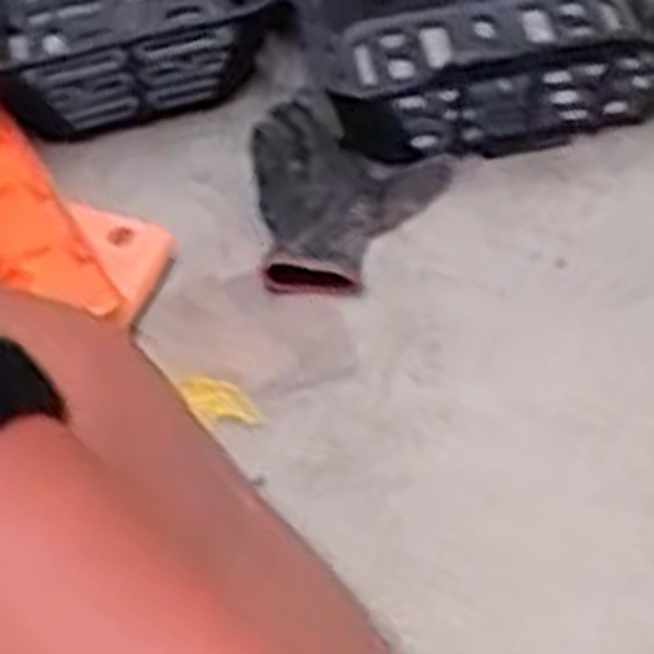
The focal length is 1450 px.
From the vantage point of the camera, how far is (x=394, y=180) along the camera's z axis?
108.8 centimetres

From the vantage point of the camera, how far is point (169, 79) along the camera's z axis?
46.16 inches

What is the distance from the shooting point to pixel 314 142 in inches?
43.68

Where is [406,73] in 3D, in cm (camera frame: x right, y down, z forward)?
(6.4, -20.4, 117.1)

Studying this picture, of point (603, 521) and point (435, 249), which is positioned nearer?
point (603, 521)

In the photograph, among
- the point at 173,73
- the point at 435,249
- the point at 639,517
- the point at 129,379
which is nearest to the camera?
the point at 129,379

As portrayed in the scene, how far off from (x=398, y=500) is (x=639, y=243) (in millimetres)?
267

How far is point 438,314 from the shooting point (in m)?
1.017

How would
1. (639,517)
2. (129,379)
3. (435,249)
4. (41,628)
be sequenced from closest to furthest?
1. (41,628)
2. (129,379)
3. (639,517)
4. (435,249)

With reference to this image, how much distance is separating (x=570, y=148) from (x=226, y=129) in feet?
0.875

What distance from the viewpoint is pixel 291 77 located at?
3.855ft

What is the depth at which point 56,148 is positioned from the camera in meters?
1.130

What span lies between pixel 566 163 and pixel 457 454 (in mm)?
274

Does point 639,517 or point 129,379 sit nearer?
point 129,379

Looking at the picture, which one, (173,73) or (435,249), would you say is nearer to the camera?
(435,249)

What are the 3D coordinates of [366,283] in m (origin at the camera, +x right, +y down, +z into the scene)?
(0.028, -0.031, 1.039)

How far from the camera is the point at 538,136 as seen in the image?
1.109m

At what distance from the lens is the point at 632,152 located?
1097 mm

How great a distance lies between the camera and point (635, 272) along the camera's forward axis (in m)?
1.023

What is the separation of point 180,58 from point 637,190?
382 millimetres

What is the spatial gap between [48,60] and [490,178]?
1.227 feet

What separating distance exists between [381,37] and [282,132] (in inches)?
5.43

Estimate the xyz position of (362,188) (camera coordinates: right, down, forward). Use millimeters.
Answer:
(27, -104, 1089)
